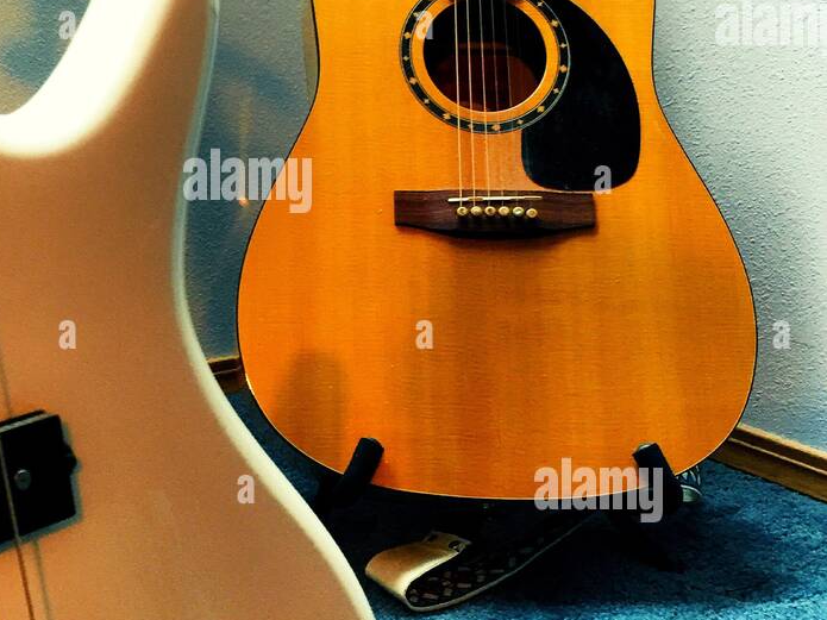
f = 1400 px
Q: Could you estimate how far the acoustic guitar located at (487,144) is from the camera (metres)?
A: 1.175 meters
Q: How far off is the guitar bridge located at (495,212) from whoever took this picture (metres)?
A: 1.146 meters
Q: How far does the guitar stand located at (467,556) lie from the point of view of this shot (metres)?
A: 1.186 meters
